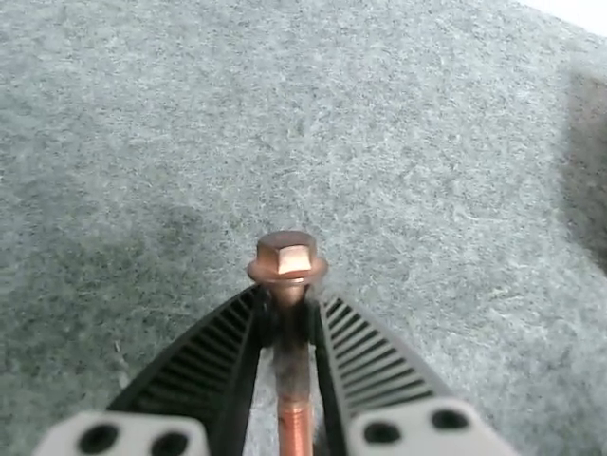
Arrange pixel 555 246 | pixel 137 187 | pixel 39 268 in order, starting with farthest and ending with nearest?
1. pixel 555 246
2. pixel 137 187
3. pixel 39 268

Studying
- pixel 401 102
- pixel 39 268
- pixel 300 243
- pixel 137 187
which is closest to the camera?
pixel 300 243

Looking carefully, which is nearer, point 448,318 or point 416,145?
point 448,318

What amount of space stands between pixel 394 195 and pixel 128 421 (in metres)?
0.187

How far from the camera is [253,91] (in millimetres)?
254

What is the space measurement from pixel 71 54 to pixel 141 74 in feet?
0.134

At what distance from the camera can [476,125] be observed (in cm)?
27.4

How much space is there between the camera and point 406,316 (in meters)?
0.202

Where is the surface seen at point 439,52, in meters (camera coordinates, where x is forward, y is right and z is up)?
(0.305, 0.097, 0.124)

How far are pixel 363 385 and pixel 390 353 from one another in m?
0.012

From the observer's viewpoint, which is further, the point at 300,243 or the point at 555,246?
the point at 555,246

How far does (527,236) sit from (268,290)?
0.178 m

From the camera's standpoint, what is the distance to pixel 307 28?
29.2 centimetres

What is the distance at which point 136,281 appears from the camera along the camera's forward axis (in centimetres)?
18.8

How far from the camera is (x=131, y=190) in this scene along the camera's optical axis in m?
0.209

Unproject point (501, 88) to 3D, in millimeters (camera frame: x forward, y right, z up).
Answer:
(297, 137, 96)

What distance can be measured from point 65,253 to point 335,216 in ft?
0.415

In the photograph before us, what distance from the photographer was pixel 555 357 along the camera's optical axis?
0.205 metres

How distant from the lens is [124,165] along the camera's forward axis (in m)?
0.215

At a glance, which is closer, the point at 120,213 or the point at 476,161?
the point at 120,213

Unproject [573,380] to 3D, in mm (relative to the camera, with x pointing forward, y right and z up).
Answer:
(201, 127, -72)

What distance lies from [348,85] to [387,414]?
9.06 inches

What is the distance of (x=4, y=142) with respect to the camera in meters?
0.210
